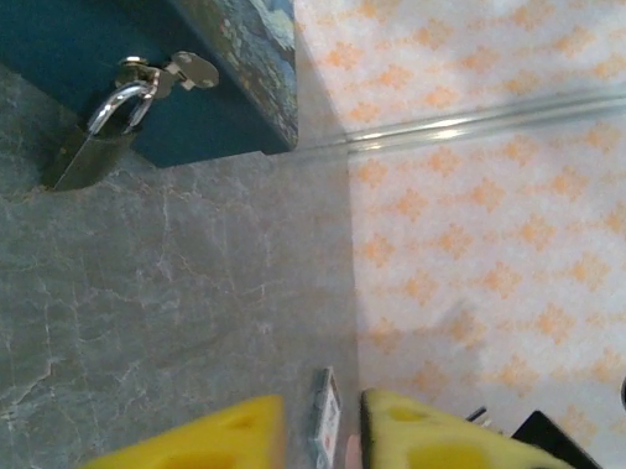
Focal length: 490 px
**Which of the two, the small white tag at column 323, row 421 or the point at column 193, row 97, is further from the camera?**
Given the small white tag at column 323, row 421 and the point at column 193, row 97, the farther one from the lens is the small white tag at column 323, row 421.

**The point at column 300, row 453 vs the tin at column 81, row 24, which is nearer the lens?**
Comparing the point at column 300, row 453 with the tin at column 81, row 24, the nearer to the camera is the tin at column 81, row 24.

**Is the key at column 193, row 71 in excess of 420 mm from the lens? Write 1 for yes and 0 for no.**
0

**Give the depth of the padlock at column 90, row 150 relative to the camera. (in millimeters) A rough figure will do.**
The estimated depth of the padlock at column 90, row 150 from the camera is 175 mm.

